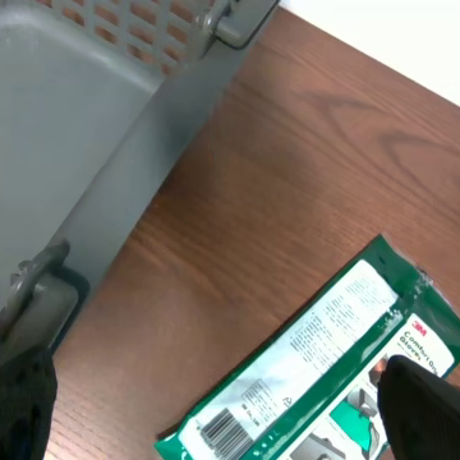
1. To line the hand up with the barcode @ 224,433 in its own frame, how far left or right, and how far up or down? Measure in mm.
right 11, down 232
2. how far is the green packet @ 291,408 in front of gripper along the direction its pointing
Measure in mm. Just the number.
182
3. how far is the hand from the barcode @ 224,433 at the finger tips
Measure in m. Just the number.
0.285
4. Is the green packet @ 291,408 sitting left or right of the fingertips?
right
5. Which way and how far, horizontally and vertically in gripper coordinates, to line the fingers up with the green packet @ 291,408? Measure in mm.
right 69, down 222
